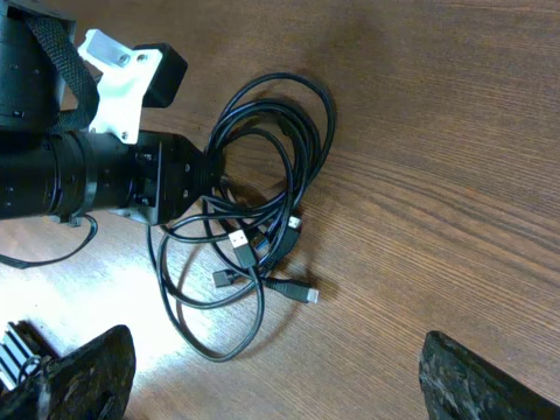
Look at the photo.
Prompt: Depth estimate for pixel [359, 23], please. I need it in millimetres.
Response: Around 322 millimetres.

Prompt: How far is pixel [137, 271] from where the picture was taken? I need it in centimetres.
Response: Around 42.4 centimetres.

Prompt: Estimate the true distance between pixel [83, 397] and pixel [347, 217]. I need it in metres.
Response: Around 0.252 metres.

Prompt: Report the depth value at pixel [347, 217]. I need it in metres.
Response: Around 0.305 metres.

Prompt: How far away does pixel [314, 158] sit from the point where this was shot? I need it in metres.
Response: Around 0.322 metres.

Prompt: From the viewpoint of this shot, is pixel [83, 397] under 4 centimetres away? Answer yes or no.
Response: No.

